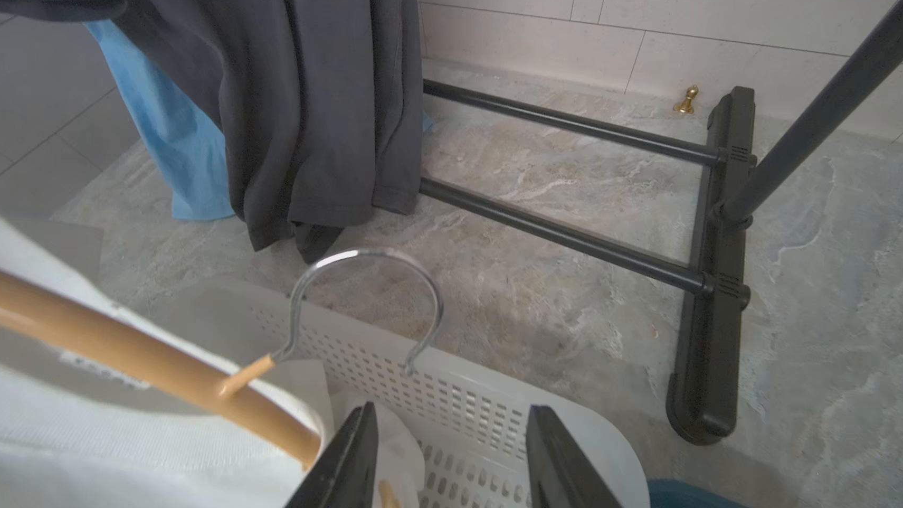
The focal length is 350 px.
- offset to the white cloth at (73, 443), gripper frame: Left 13.0 centimeters, then down 3.0 centimeters, then forward 1.3 centimeters.
